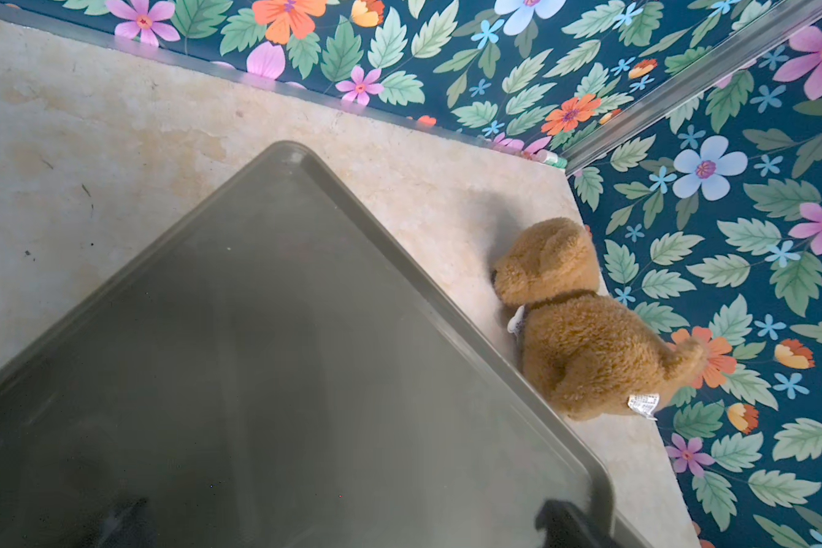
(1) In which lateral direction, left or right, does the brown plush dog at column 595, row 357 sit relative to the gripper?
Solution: Right.
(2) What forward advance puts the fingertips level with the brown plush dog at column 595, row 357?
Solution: Approx. 28.6 centimeters.
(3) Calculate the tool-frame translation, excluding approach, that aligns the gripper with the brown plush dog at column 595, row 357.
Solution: Right 25.1 centimeters, down 16.1 centimeters.
